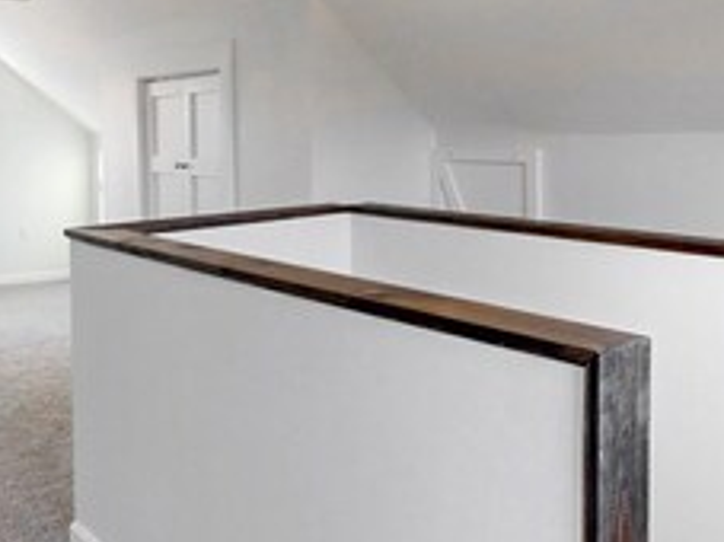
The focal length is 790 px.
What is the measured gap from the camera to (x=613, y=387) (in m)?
1.01

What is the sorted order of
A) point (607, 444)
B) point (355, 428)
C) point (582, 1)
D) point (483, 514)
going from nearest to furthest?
1. point (607, 444)
2. point (483, 514)
3. point (355, 428)
4. point (582, 1)

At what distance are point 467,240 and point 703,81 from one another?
0.99m

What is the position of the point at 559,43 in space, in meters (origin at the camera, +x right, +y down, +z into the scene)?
(0.73, -0.84, 2.75)

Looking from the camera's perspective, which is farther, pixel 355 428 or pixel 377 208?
pixel 377 208

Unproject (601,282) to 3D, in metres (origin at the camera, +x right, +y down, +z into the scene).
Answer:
(0.67, 0.02, 2.17)

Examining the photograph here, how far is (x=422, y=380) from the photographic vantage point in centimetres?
127

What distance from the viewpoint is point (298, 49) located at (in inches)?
142

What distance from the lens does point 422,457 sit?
129cm

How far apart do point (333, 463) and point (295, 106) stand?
2.49 m

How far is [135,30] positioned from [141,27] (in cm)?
9

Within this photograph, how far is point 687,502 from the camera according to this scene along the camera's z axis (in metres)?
2.02

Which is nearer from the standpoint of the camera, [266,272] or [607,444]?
[607,444]

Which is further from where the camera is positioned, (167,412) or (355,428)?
(167,412)

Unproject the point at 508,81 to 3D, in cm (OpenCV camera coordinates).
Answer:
(62, -80, 318)

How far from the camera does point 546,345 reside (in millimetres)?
1048

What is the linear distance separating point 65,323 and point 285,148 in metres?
2.49

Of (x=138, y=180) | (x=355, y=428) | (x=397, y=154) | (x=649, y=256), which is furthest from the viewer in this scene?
(x=138, y=180)

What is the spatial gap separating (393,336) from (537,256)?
116cm

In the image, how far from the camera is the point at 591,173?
3291mm

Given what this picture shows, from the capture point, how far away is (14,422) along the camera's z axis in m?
3.77

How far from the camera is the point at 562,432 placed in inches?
41.6

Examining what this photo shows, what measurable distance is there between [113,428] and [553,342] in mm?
1650
